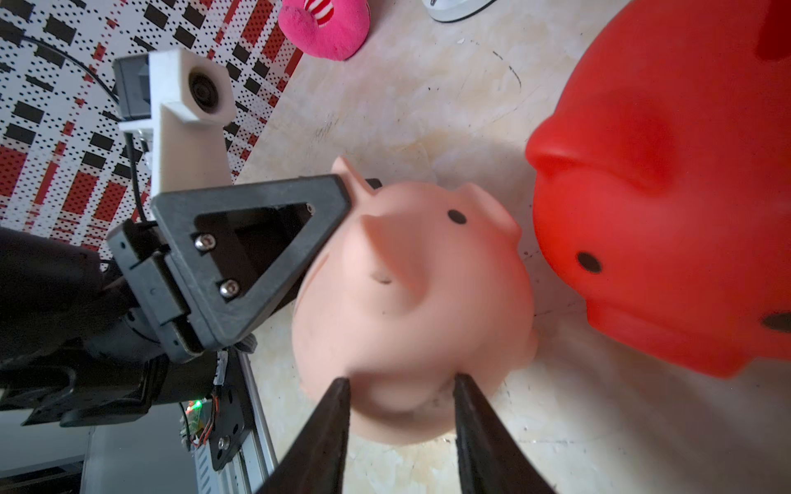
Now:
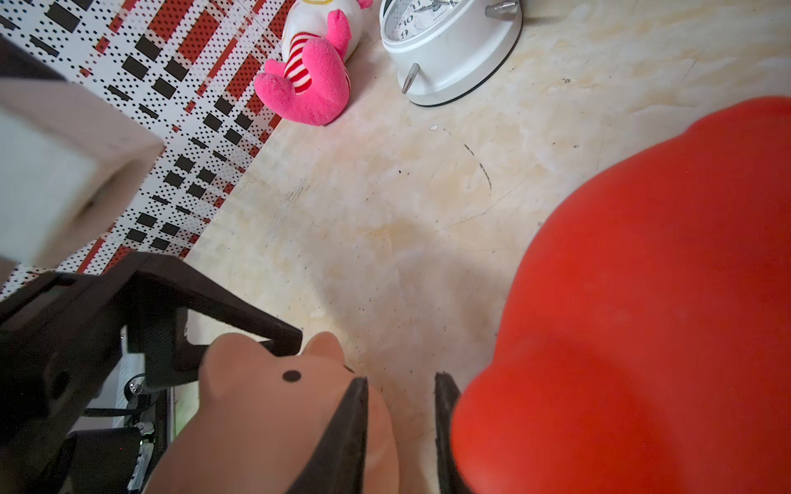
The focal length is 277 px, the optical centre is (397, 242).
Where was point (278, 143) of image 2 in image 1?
[299, 87]
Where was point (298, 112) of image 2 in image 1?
[322, 45]
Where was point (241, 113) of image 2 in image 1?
[258, 60]
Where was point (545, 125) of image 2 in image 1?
[573, 18]
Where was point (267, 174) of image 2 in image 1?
[292, 117]
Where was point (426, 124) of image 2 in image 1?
[452, 39]
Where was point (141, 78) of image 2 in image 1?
[162, 27]
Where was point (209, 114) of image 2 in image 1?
[228, 62]
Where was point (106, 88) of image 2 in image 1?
[133, 39]
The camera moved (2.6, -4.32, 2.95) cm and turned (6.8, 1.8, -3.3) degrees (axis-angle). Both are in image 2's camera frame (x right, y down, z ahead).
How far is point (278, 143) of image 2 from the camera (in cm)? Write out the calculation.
Match in image 1: (299, 87)
Lens distortion: small, but non-square pixels can throw off triangulation
Depth by eye ~ 43.3 cm
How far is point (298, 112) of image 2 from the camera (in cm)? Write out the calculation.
Match in image 1: (322, 45)
Lens distortion: small, but non-square pixels can throw off triangulation
Depth by eye ~ 32.9 cm
